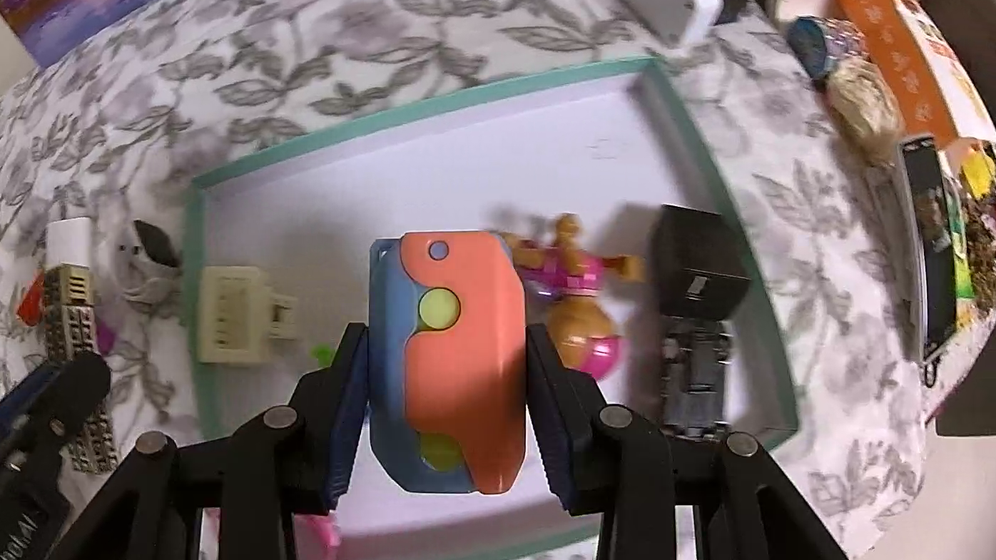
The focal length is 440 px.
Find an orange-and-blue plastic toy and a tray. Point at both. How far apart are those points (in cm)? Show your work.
Orange-and-blue plastic toy: at (445, 294), depth ≈ 10.7 cm
Tray: at (604, 143), depth ≈ 24.0 cm
Difference in the image plane ≈ 11.3 cm
Depth difference = 24.0 − 10.7 = 13.3 cm
Distance = √(difference in the image plane² + depth difference²) = √(11.3² + 13.3²) = 17.5 cm
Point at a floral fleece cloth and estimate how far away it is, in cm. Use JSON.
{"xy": [338, 23], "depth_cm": 29.7}
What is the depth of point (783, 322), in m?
0.192
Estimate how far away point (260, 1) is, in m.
0.320
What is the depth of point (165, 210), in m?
0.259
